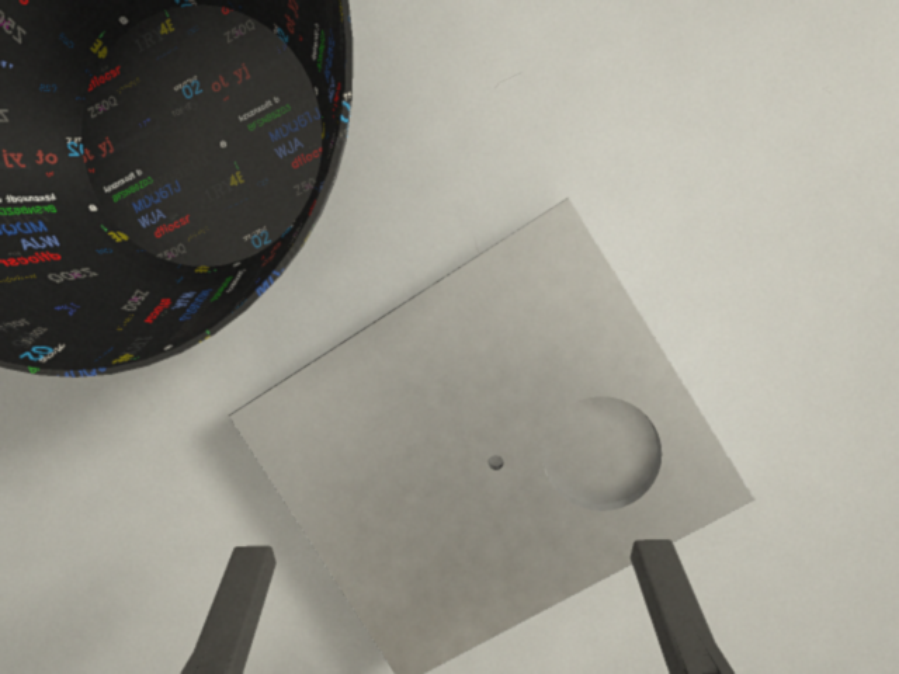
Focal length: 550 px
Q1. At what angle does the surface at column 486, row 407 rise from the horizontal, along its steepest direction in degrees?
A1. 0 deg

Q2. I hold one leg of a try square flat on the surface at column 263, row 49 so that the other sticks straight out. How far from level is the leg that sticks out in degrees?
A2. 90 deg

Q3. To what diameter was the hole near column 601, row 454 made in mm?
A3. 35 mm

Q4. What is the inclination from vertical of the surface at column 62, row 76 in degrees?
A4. 27 deg

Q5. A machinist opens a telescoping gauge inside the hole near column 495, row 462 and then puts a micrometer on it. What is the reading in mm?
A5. 5 mm

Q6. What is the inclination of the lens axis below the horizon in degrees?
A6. 82 deg

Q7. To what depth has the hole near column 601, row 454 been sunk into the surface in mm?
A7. 5 mm

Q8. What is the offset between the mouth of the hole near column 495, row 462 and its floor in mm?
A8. 4 mm

